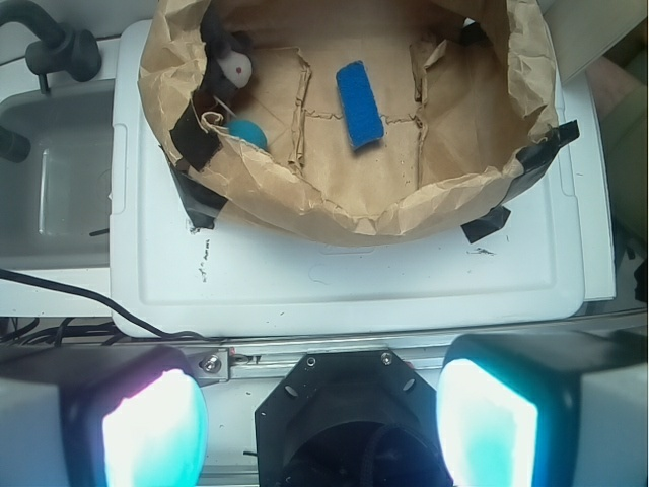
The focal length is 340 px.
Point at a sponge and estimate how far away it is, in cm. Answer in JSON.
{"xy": [360, 105], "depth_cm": 27.7}
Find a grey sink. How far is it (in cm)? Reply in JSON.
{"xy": [51, 194], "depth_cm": 36.5}
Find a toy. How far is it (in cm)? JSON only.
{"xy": [235, 63], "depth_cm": 25.2}
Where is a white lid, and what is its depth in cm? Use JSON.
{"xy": [355, 279], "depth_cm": 28.4}
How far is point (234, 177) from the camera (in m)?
0.17
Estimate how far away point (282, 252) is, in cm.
28.7
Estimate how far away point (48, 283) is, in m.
0.29
